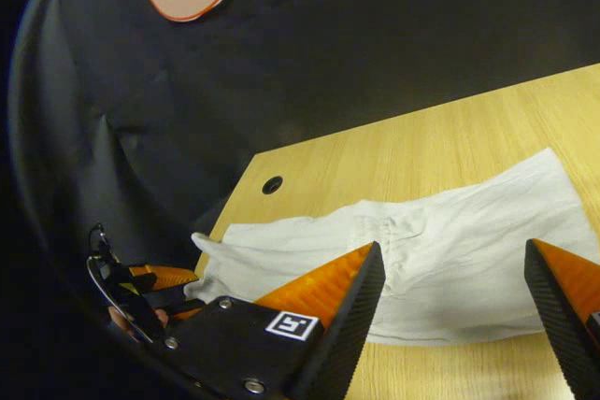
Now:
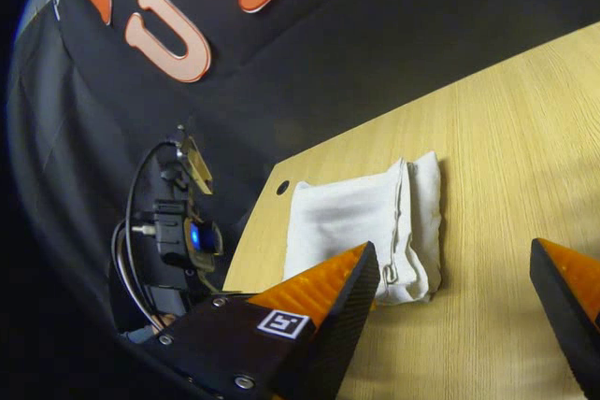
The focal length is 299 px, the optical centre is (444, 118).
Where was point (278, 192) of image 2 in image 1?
[266, 189]
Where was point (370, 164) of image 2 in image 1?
[427, 164]
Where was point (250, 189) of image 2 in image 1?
[216, 181]
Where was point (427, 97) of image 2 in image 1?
[491, 95]
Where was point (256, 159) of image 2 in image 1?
[233, 143]
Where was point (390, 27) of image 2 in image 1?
[493, 3]
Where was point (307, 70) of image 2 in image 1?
[365, 32]
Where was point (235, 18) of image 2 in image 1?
out of view
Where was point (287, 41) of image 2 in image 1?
out of view
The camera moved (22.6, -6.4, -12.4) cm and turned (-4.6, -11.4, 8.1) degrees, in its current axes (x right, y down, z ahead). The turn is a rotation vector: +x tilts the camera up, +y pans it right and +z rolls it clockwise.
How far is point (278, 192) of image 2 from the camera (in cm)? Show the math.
Same point in image 1: (266, 189)
Lens distortion: too large to triangulate
Estimated depth ≈ 72.1 cm
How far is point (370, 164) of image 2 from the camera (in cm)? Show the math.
Same point in image 1: (427, 164)
Lens distortion: too large to triangulate
Estimated depth ≈ 59.4 cm
